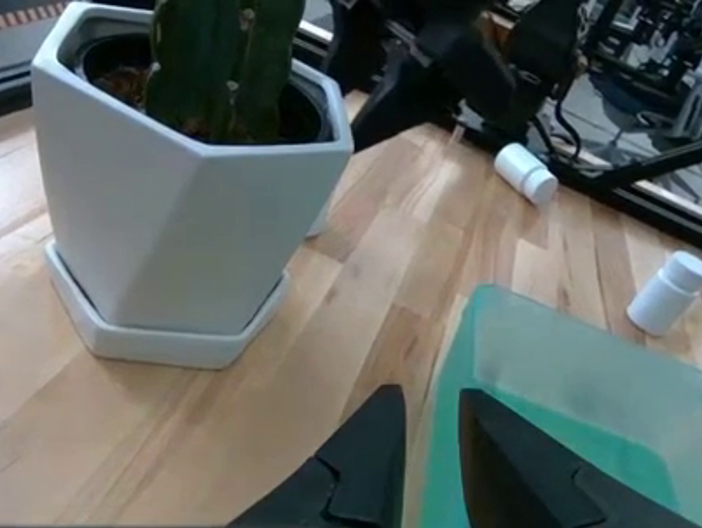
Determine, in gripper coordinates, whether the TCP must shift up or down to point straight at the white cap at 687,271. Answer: down
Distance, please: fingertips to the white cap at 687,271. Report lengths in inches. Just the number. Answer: 17.2
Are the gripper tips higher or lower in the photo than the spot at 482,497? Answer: higher
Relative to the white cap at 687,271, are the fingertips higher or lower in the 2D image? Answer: lower
